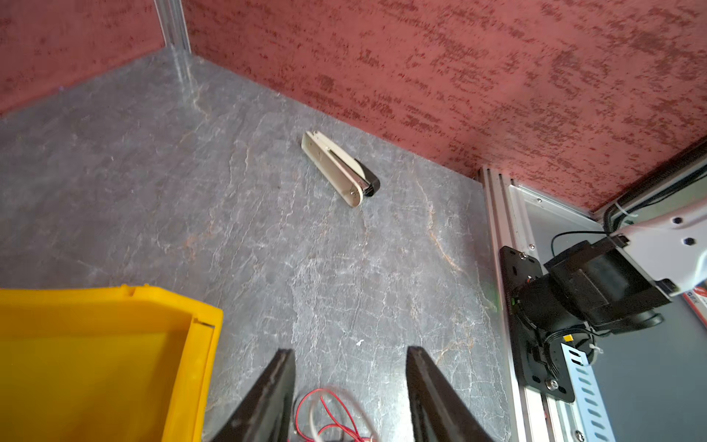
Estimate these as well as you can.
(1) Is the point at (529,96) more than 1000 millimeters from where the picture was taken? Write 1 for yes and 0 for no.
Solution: 0
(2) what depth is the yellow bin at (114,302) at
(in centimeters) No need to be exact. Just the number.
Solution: 18
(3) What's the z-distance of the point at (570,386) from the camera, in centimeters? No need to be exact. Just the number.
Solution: 31
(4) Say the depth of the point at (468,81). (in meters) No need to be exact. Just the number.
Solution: 0.47
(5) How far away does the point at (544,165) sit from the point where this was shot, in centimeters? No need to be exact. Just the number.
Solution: 54
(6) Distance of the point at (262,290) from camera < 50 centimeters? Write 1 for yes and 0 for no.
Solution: 1
